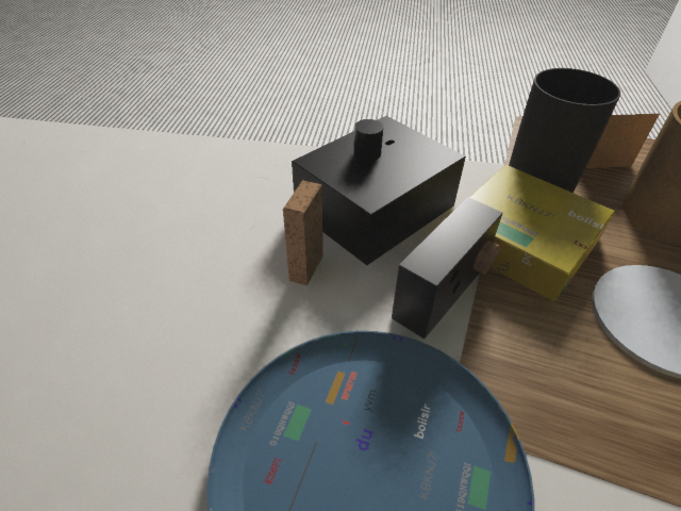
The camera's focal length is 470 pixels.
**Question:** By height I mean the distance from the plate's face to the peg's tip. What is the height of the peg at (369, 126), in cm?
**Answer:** 2

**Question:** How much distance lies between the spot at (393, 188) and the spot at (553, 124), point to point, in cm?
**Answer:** 13

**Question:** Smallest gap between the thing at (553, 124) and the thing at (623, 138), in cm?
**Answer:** 2

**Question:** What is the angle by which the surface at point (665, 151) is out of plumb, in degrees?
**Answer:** 0

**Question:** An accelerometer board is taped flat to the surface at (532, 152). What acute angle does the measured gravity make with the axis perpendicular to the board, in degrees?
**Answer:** 89

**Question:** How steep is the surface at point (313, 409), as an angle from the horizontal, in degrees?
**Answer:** 0

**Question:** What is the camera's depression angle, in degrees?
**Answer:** 45

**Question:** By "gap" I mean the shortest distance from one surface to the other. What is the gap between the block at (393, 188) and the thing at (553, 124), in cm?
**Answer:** 5

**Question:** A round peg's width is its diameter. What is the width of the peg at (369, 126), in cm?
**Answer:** 2

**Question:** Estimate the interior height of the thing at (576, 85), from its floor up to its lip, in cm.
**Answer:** 8

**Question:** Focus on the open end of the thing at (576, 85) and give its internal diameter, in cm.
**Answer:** 6

